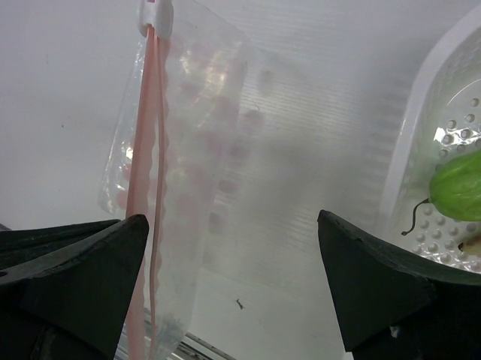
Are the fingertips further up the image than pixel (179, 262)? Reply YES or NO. YES
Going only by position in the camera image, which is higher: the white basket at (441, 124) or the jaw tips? the white basket at (441, 124)
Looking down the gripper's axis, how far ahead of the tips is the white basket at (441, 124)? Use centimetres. 10.0 cm
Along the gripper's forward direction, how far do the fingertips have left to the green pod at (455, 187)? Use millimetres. 42 mm
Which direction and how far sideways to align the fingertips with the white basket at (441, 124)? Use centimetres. right: 16.1 cm
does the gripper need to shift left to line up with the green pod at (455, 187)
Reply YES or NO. NO
